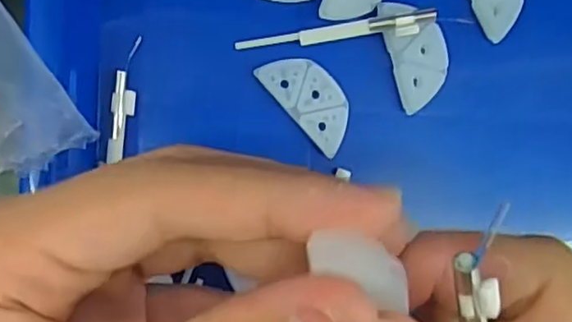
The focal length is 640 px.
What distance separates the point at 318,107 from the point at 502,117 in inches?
2.89

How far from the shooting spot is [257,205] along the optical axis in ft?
0.403

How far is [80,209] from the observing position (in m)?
0.124

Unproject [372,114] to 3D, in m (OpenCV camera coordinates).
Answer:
(0.031, -0.017, 0.233)

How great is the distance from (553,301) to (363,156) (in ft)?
0.350

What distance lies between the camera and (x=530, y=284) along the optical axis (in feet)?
0.446

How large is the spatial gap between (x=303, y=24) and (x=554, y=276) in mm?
126

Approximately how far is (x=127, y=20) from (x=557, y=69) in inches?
6.36

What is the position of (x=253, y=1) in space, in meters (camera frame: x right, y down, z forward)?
(-0.011, -0.056, 0.224)

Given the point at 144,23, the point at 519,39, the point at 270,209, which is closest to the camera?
the point at 270,209

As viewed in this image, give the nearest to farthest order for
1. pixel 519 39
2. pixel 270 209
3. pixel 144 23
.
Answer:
pixel 270 209
pixel 144 23
pixel 519 39

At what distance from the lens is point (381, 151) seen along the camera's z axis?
9.22 inches

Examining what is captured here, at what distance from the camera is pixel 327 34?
8.85 inches

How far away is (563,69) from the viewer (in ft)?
0.815

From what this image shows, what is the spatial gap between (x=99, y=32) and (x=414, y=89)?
0.112 meters

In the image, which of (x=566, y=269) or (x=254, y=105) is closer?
(x=566, y=269)

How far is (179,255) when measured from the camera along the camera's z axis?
16.4 cm

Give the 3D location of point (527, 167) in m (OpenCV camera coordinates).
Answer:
(0.093, 0.003, 0.248)

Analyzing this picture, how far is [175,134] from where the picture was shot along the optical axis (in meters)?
0.226

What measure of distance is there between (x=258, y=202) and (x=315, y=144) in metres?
0.107

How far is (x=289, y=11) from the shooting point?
225 millimetres

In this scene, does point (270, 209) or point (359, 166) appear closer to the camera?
point (270, 209)

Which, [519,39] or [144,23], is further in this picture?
[519,39]
